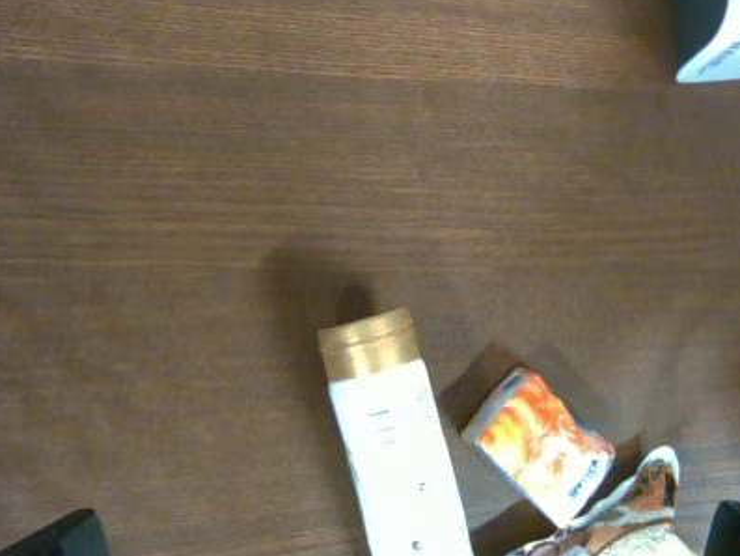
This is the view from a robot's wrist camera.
Measured end to end, the gold cap is approximately 4.5 centimeters.
The distance of the packet located at (552,456) from the gold cap located at (370,344) is about 12.0 centimeters.
The longest side of the packet located at (552,456) is approximately 7.9 centimeters.
The camera sees the gold cap at a depth of 28.4 centimeters.
In this image, the depth of the packet located at (552,456) is roughly 32.5 centimeters.
The packet located at (552,456) is roughly 4.9 centimeters across.
From the image, the width of the gold cap is estimated at 2.6 centimeters.
